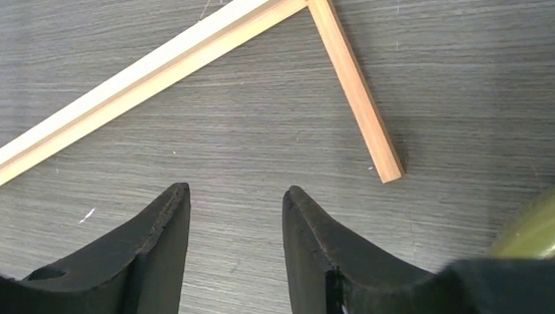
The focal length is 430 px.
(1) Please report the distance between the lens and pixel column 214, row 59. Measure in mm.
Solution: The camera is 331 millimeters from pixel column 214, row 59.
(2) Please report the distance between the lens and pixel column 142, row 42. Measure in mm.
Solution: The camera is 357 millimeters from pixel column 142, row 42.
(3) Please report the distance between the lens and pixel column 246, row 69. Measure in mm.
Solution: The camera is 321 millimeters from pixel column 246, row 69.
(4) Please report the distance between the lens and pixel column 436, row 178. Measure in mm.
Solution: The camera is 275 millimeters from pixel column 436, row 178.
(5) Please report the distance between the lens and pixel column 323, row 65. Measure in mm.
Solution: The camera is 299 millimeters from pixel column 323, row 65.
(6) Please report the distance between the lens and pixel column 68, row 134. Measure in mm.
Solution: The camera is 364 millimeters from pixel column 68, row 134.
